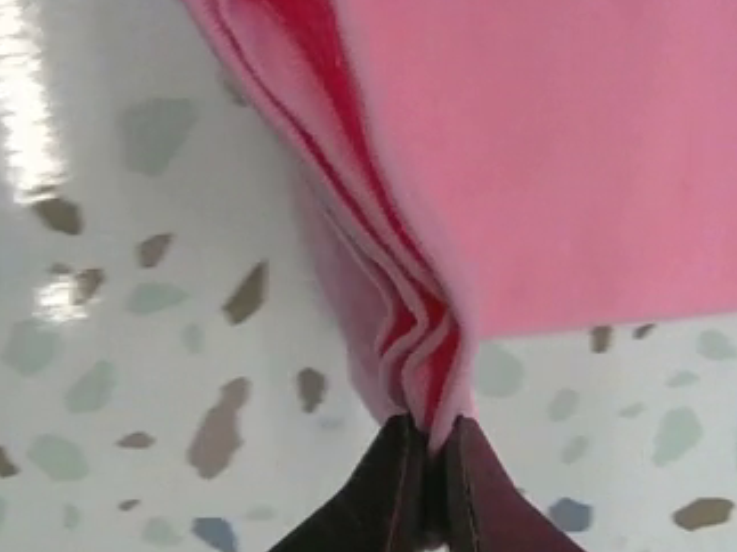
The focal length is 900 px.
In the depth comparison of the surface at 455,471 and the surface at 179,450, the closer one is the surface at 455,471.
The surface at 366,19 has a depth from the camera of 0.202 metres.
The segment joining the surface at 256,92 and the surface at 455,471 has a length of 0.105 metres.
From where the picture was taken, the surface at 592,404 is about 0.251 metres away.
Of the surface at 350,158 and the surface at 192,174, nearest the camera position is the surface at 350,158.
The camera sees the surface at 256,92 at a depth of 0.192 metres.
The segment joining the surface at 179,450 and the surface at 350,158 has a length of 0.099 metres.
